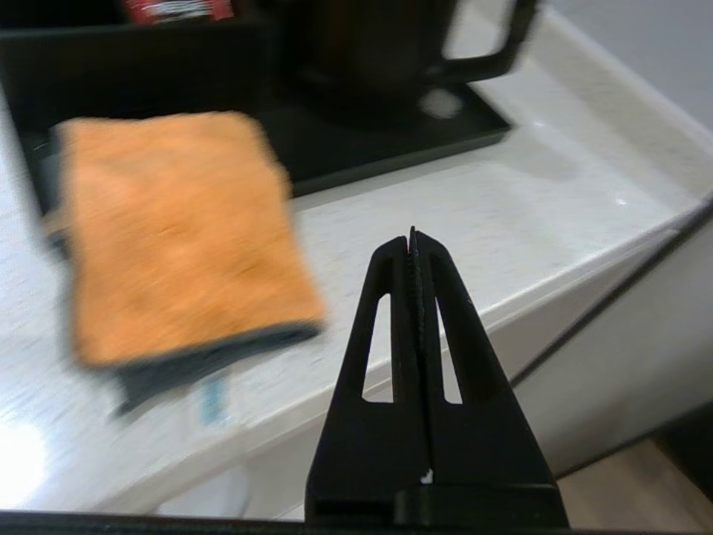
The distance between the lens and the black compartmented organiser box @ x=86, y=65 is 0.28 m.
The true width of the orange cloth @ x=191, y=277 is 0.11 m.
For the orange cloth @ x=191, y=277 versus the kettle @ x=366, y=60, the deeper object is the kettle.
